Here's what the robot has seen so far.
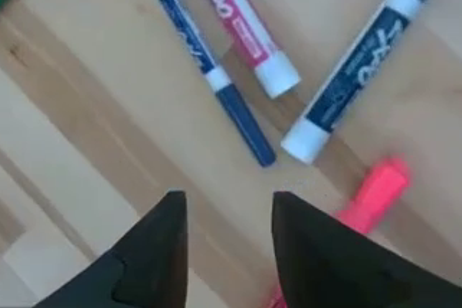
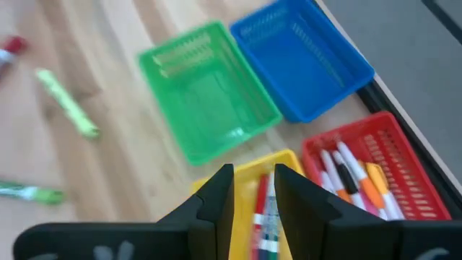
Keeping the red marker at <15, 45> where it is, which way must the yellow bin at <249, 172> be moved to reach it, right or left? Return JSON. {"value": "left"}
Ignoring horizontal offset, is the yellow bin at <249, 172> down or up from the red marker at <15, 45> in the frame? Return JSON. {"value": "down"}
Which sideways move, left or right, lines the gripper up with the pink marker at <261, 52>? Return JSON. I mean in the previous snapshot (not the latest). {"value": "right"}
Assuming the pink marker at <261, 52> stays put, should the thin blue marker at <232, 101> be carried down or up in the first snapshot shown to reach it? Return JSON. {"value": "up"}
